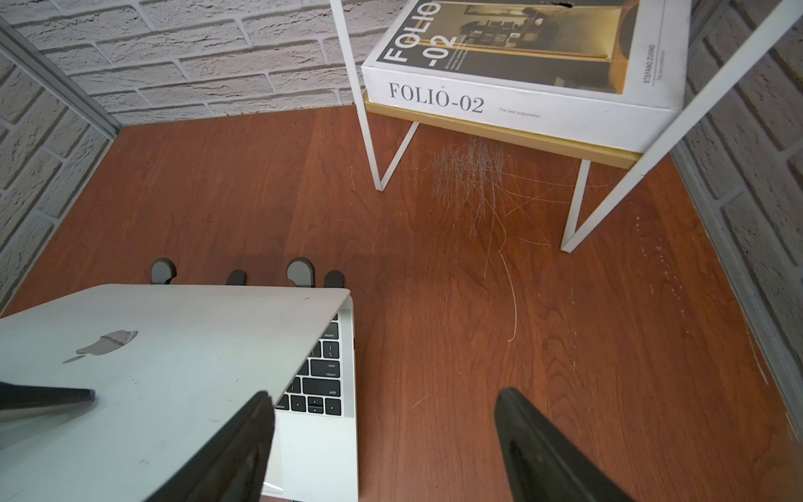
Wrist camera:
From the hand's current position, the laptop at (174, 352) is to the left.
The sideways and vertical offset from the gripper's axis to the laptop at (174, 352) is 5 inches to the left and 2 inches down.
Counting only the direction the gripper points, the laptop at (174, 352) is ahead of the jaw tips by 3 inches.
